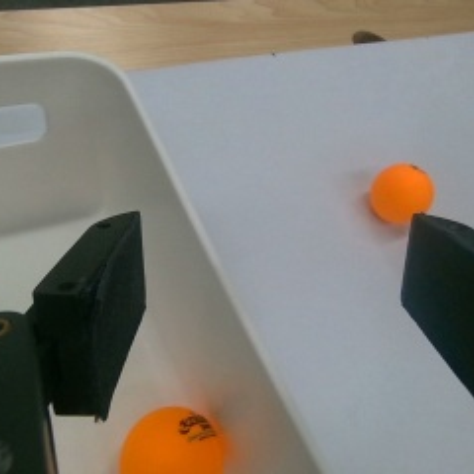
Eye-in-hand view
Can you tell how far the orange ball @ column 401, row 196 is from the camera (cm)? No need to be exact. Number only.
27

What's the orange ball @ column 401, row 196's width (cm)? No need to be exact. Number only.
4

